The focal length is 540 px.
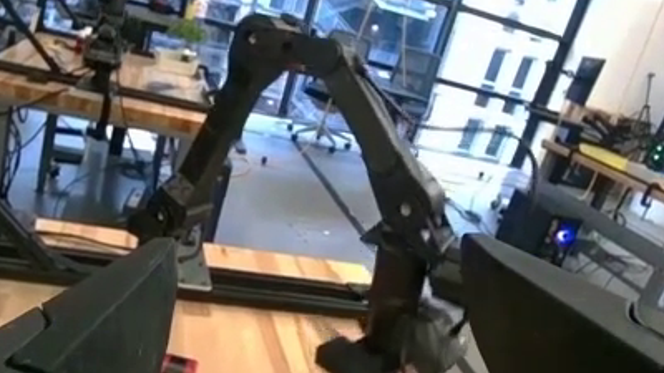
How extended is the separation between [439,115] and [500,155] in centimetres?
66.3

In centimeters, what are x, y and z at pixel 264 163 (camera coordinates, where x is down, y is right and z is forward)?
(-19.5, -56.4, 446.6)

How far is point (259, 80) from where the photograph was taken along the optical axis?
0.620 metres

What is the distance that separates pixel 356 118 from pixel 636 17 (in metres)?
5.208

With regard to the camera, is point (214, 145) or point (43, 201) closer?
point (214, 145)

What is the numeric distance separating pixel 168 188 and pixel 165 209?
0.095 feet

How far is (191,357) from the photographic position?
64.7cm

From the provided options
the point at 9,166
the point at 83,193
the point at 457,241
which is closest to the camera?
the point at 457,241

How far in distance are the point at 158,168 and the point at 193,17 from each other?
34.25 inches

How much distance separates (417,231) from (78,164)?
2700 mm

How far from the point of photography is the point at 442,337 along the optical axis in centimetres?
58.1

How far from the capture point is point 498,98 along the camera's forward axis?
17.002ft

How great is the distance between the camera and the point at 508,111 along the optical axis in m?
5.207

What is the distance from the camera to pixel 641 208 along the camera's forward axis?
11.403 feet

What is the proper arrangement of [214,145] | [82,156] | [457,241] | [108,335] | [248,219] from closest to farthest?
[108,335], [457,241], [214,145], [82,156], [248,219]

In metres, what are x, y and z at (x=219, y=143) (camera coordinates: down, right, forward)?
(-0.054, -0.140, 0.664)

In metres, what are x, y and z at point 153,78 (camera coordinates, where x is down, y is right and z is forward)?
(-0.394, -0.651, 1.911)

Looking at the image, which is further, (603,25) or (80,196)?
(603,25)

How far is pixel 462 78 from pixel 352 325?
15.167 feet

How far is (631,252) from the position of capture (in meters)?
3.196

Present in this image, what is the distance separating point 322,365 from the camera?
59.1 cm

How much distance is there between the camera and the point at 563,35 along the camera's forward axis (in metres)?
5.244

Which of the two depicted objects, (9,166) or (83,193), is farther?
(83,193)
